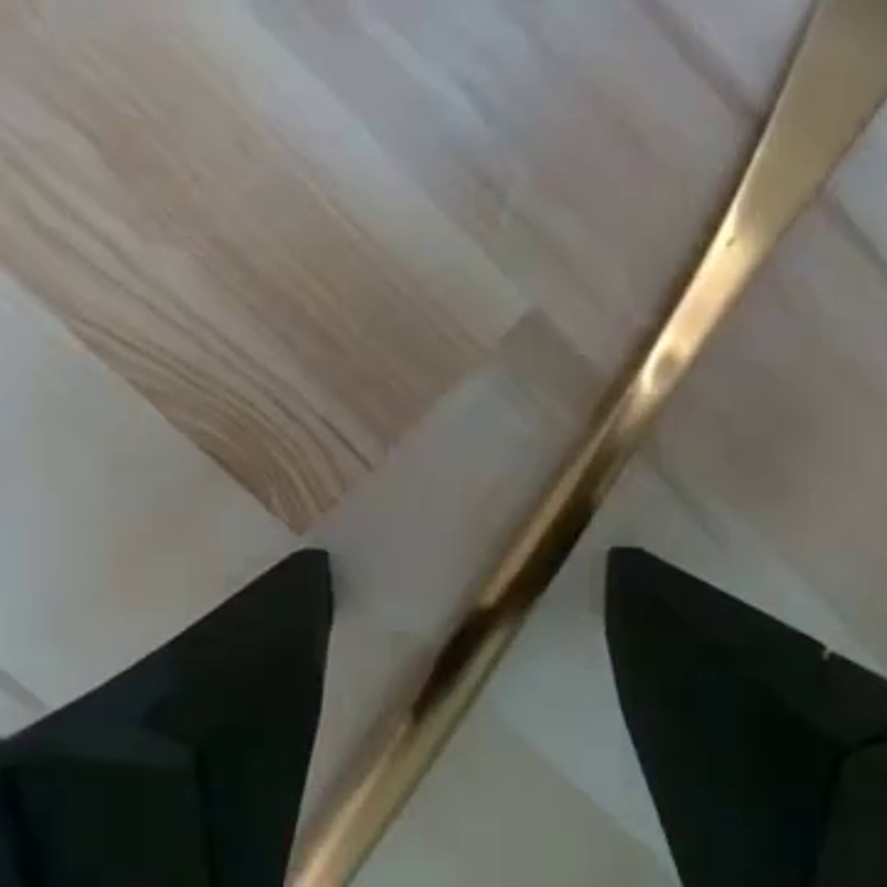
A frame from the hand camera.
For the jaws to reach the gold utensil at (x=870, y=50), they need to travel 0.05 metres to the right, 0.07 metres up and 0.01 metres forward.
